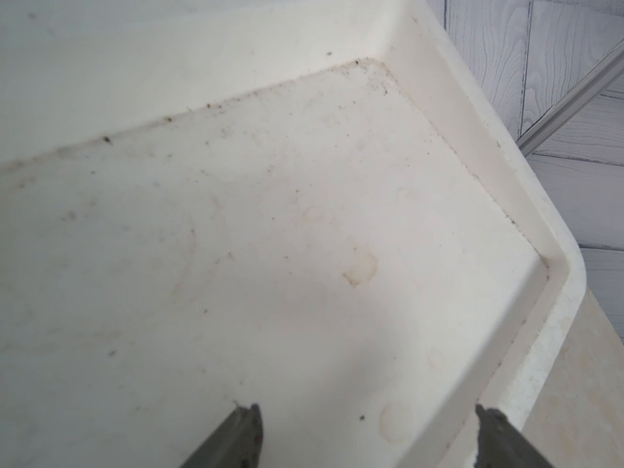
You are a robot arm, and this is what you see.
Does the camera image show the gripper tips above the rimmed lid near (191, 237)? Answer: no
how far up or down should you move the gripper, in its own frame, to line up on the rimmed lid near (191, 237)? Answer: up 3.6 centimeters
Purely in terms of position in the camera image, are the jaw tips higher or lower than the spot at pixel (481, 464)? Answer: higher
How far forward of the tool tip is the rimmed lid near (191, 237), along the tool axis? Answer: 4.4 centimeters
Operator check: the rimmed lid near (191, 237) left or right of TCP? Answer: left
